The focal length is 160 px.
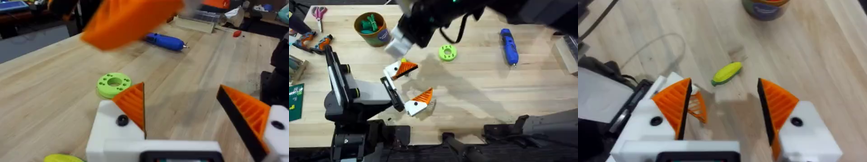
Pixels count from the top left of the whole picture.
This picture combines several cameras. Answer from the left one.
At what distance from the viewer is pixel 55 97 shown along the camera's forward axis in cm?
40.5

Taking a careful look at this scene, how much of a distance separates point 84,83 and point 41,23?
4.204 feet

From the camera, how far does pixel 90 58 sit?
0.558m

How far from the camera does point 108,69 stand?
512mm

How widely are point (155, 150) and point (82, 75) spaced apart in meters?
0.413

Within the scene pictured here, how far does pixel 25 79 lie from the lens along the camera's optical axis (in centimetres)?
45.2

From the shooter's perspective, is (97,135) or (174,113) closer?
(97,135)

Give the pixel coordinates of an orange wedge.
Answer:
(131, 104)

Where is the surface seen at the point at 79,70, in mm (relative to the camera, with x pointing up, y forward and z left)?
(37, 500, 192)

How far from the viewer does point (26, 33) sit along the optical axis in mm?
1336

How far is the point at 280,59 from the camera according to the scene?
358 millimetres

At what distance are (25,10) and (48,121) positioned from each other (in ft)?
4.339

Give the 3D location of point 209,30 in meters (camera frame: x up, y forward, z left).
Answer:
(0.254, 0.797, -0.322)

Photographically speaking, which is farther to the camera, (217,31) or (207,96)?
(217,31)

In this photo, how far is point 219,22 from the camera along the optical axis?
0.888 meters

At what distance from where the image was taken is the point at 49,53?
570 millimetres

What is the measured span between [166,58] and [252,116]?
0.470m

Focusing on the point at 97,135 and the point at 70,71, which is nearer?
the point at 97,135
